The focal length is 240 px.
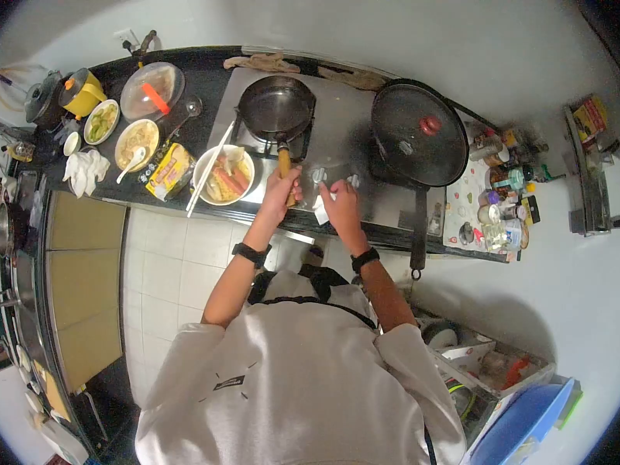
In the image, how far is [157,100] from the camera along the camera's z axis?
0.512 meters

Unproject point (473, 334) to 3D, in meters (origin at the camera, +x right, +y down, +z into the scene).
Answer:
(0.770, 0.476, 0.840)

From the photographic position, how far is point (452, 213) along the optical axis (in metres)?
0.696

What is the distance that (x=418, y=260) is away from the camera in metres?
0.463

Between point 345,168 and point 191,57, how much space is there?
644 millimetres

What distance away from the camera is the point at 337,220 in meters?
0.531

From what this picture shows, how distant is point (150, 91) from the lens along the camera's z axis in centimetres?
49.4

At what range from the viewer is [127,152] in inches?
21.39

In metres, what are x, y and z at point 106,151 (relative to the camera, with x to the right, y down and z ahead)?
(-0.795, -0.321, 0.637)

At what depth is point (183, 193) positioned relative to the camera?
0.585m

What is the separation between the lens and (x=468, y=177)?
71.2 cm

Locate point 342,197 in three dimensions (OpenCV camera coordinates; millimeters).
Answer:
(75, -82, 545)

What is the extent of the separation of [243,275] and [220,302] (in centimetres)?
6.6

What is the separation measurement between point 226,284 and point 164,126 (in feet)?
1.843

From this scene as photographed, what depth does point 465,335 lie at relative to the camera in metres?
0.864

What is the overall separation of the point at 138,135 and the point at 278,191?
0.517m
